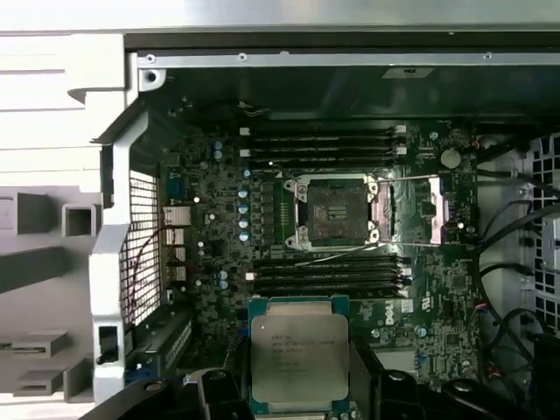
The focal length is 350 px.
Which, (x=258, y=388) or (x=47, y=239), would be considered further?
(x=47, y=239)

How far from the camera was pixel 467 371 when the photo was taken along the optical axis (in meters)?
0.348

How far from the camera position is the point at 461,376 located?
0.348 m

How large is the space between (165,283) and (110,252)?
0.134 metres

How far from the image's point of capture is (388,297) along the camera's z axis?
33.8 cm

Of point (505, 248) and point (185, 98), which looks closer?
point (185, 98)

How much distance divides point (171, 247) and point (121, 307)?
0.133 metres

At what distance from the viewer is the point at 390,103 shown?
30.1 centimetres

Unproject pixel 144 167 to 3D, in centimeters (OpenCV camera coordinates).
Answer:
(-10.6, -3.7, 27.4)

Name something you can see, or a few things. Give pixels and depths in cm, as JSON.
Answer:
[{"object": "green motherboard", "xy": [210, 220], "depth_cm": 33.7}, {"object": "small flat silver-lidded cpu", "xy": [298, 354], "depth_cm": 15.1}, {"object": "empty square socket", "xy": [334, 208], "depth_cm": 34.1}]

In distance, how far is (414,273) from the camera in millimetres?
346

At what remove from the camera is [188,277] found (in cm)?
33.5

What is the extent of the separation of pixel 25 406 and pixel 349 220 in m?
0.377

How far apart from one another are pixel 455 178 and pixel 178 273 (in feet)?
0.945

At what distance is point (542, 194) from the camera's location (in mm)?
343

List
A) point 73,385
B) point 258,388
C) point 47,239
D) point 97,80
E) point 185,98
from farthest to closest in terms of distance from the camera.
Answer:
point 47,239, point 73,385, point 185,98, point 97,80, point 258,388

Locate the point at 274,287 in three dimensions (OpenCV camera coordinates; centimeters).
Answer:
(-0.5, 7.1, 33.8)

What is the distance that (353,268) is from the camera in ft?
1.114
